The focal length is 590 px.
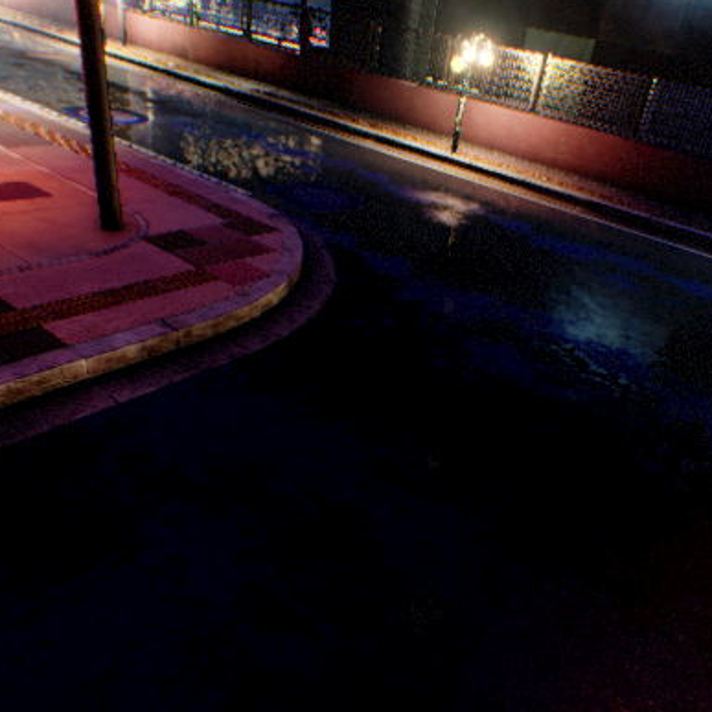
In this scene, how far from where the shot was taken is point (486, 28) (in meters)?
24.8

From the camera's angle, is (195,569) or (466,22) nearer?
(195,569)

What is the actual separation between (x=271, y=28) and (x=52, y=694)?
125 feet

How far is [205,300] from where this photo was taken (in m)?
5.58

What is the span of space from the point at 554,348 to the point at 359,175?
6731 mm

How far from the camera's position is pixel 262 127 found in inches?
559

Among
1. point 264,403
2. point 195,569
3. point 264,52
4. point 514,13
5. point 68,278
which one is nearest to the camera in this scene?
point 195,569

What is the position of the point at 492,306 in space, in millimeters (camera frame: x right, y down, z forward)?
(1610, -576, 6713)

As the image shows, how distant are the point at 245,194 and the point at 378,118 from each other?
8436 mm

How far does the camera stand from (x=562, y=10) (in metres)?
22.5

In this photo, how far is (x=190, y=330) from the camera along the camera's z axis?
516cm

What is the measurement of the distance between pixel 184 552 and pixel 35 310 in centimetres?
278

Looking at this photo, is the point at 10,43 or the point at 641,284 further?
the point at 10,43

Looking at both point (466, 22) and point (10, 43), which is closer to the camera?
point (10, 43)

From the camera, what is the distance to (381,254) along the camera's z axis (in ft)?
25.5

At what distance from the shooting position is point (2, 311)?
5060 mm

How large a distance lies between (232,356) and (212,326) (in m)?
0.35

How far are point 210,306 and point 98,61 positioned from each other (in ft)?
8.52

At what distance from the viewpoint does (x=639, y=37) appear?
68.6ft

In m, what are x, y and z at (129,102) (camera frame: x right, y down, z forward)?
(-5.04, -5.80, 14.65)

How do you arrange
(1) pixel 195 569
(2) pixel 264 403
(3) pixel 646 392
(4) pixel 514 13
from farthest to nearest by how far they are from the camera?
1. (4) pixel 514 13
2. (3) pixel 646 392
3. (2) pixel 264 403
4. (1) pixel 195 569

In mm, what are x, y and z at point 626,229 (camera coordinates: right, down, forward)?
(5141, -2407, 10581)

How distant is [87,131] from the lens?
419 inches
